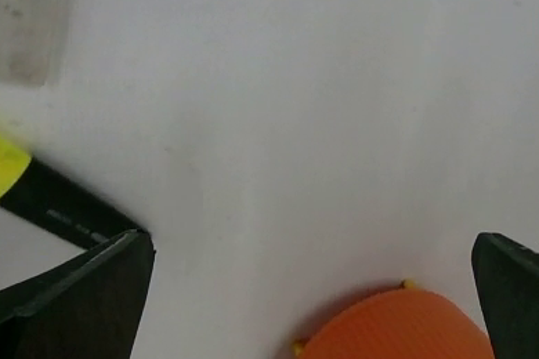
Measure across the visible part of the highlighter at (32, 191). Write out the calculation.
Real size ≈ 2.5 cm
Edge pixels: (19, 216), (48, 166)
Size in pixels = √((48 - 19)² + (216 - 166)²) = 58 px
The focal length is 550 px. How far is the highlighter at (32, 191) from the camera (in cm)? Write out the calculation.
Depth = focal length × real size / size in pixels = 550 × 2.5 / 58 = 23.7 cm
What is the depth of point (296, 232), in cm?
32.3
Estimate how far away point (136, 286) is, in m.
0.138
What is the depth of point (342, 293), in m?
0.363
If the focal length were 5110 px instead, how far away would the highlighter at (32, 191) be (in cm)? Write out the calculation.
Depth = focal length × real size / size in pixels = 5110 × 2.5 / 58 = 220.3 cm
